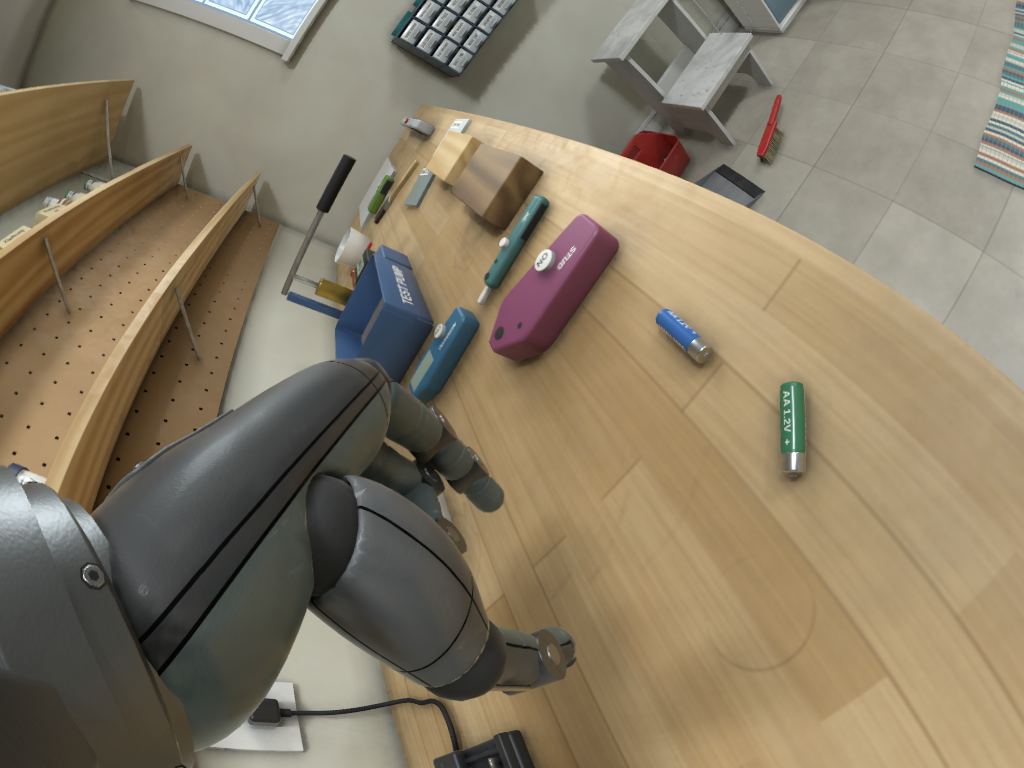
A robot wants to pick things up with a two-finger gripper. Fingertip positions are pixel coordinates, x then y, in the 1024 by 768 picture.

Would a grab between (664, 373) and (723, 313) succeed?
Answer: Yes

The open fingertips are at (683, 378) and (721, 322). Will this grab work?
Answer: Yes

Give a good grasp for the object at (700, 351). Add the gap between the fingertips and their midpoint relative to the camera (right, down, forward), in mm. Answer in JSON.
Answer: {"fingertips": [[671, 358], [703, 316]], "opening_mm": 36, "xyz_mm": [117, -31, 284]}

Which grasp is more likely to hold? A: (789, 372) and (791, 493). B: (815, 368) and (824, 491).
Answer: A

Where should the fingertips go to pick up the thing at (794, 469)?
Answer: [[767, 433], [826, 427]]

